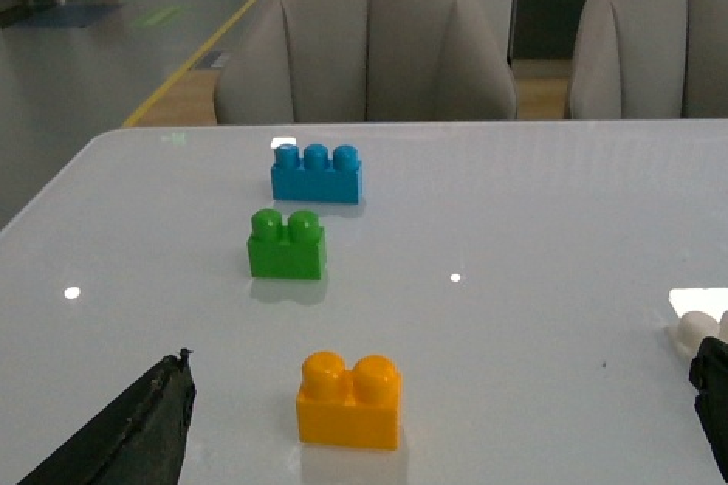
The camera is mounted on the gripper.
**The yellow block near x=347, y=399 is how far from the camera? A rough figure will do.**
Looking through the camera, the yellow block near x=347, y=399 is about 38 cm away.

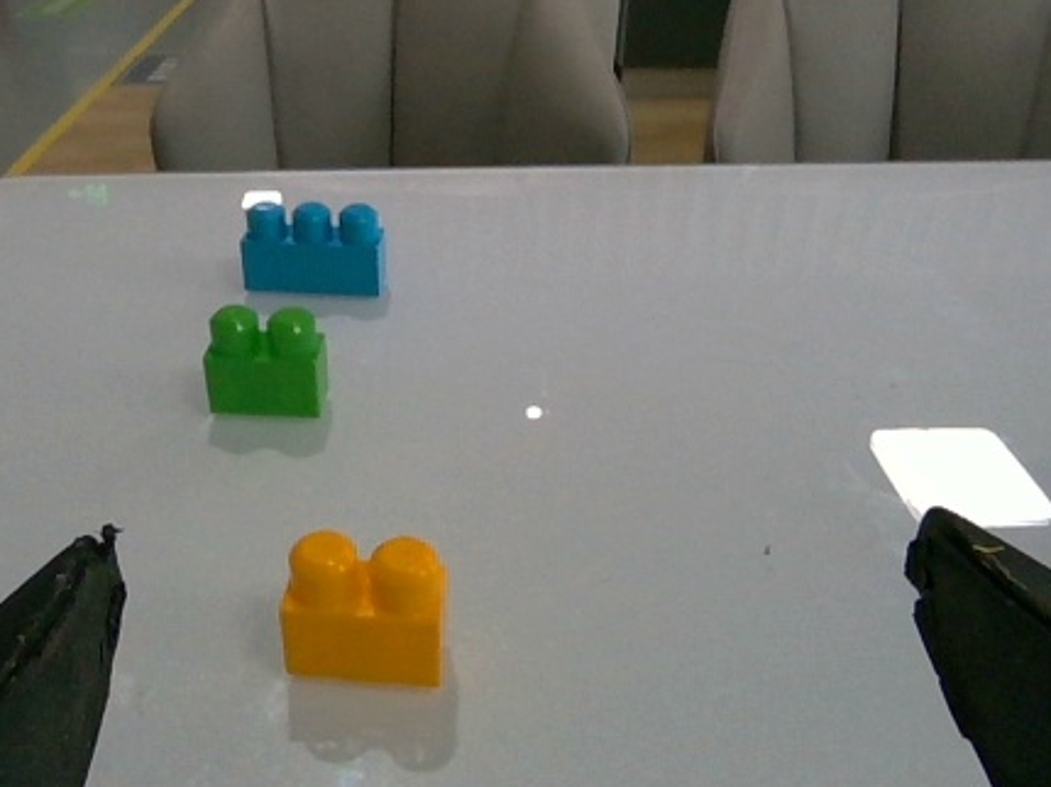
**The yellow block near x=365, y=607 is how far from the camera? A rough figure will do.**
Looking through the camera, the yellow block near x=365, y=607 is about 38 cm away.

